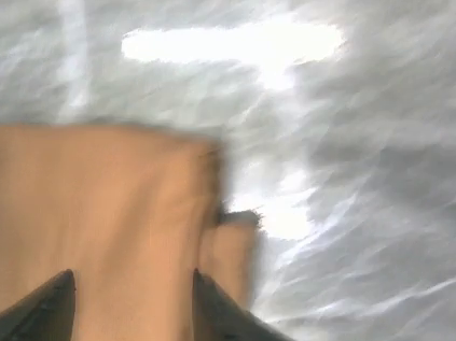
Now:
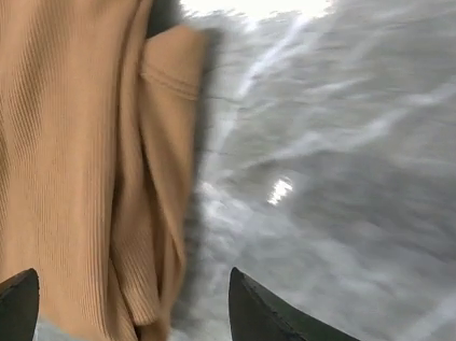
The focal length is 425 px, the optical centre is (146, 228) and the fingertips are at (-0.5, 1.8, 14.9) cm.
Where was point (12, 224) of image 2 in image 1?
out of view
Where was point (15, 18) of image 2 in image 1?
[104, 207]
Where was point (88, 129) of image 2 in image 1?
[162, 298]
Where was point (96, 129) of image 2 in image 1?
[168, 299]
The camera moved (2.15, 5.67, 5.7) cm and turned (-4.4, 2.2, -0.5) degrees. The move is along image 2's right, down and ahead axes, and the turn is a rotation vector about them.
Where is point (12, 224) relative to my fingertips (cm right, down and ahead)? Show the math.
Same point in image 1: out of view, so can't triangulate
Depth by eye ≈ 21.5 cm
Right of the camera = (x − centre x) × depth ÷ focal length = (12 − 146) × 21.5 ÷ 425 = -6.8 cm
Down from the camera = (y − centre y) × depth ÷ focal length = (224 − 228) × 21.5 ÷ 425 = -0.2 cm
Offset = (right, down, depth) − fingertips = (-6.8, -0.2, 21.5) − (-0.5, 1.8, 14.9) = (-6.3, -2.0, 6.6) cm
Would the fingertips close on that exact spot? no
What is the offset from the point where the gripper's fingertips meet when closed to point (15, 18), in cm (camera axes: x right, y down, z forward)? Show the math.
Same point in image 1: (104, 207)
Lens distortion: small
Corrected for the turn = (104, 207) rotated by (4.4, -2.2, 0.5) degrees = (87, 173)
Shift in y = 173 − 18 = 155 px
Pixels from centre = 173 − 228 = -55 px
Depth = (focal length × move down − pixels from centre × move ahead) ÷ shift = (425 × 5.67 − (-55) × 5.7) ÷ 155 = (2409.75 − (-313.5)) ÷ 155 = 2723.25 ÷ 155 = 17.6 cm
Right of the camera = (x − centre x) × depth ÷ focal length = (15 − 146) × 17.6 ÷ 425 = -5.4 cm
Down from the camera = (y − centre y) × depth ÷ focal length = (18 − 228) × 17.6 ÷ 425 = -8.7 cm
Offset = (right, down, depth) − fingertips = (-5.4, -8.7, 17.6) − (-0.5, 1.8, 14.9) = (-4.9, -10.5, 2.7) cm
Would the fingertips close on that exact spot? no
